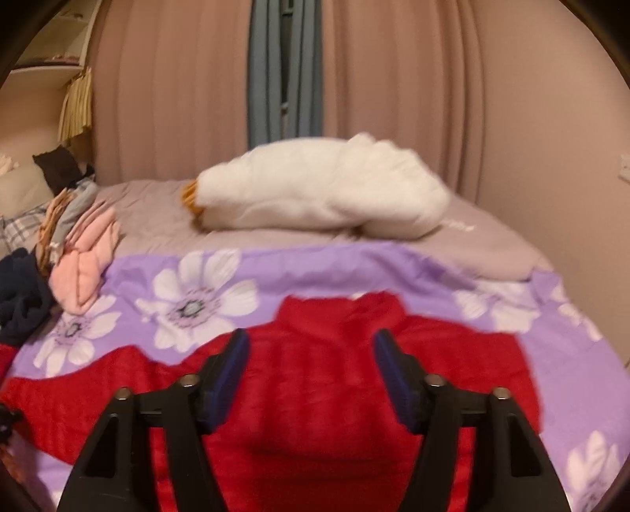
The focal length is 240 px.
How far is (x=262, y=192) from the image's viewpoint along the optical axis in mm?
434

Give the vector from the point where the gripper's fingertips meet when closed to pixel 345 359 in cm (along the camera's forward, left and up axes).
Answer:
(14.9, -3.4, -6.7)

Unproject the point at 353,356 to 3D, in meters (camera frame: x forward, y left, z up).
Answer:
(0.283, -0.045, -0.101)

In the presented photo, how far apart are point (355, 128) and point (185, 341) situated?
1.015 meters

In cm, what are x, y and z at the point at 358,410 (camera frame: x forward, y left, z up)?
(21.9, -4.3, -14.0)

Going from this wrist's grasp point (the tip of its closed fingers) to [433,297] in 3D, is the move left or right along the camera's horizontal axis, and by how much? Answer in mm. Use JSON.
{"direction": "right", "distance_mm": 192}

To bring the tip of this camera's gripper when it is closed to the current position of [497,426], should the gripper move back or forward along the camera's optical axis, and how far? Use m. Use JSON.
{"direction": "back", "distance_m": 0.078}

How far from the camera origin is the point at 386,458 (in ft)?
0.556

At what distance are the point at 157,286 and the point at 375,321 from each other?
41.0cm

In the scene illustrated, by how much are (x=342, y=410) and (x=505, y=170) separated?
4.158 ft

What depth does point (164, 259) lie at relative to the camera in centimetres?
45.1

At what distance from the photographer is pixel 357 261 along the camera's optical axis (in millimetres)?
406

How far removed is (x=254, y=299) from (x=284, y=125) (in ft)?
2.879

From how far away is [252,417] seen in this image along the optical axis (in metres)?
0.215

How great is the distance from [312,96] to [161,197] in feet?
2.568

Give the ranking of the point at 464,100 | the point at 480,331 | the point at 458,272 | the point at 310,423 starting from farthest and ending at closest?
1. the point at 464,100
2. the point at 458,272
3. the point at 480,331
4. the point at 310,423

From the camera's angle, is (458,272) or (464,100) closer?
(458,272)

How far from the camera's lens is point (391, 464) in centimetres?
16.3

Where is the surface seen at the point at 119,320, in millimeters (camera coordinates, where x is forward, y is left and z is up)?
(370, 400, -95)

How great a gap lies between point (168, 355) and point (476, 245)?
62.6 cm

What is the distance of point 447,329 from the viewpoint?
0.304 m

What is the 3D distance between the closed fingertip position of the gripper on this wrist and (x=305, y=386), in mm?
148

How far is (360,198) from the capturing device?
410 mm

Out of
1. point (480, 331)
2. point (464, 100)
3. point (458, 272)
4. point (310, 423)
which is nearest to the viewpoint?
point (310, 423)

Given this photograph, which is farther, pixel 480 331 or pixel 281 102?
pixel 281 102

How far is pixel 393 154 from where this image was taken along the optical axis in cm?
43.6

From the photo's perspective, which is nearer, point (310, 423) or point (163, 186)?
point (310, 423)
